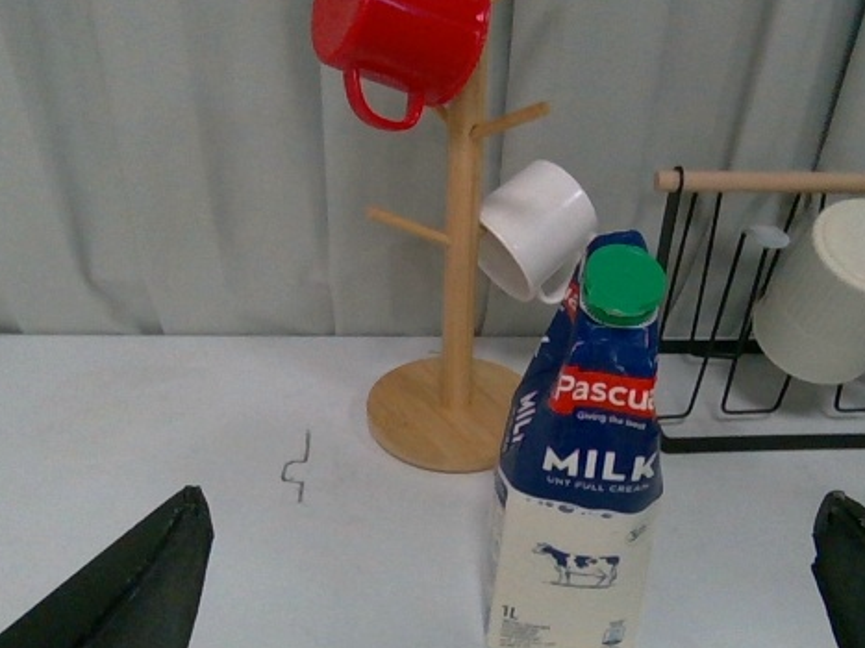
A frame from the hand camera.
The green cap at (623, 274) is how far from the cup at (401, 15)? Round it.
7 inches.
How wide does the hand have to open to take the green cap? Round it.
1 inch.
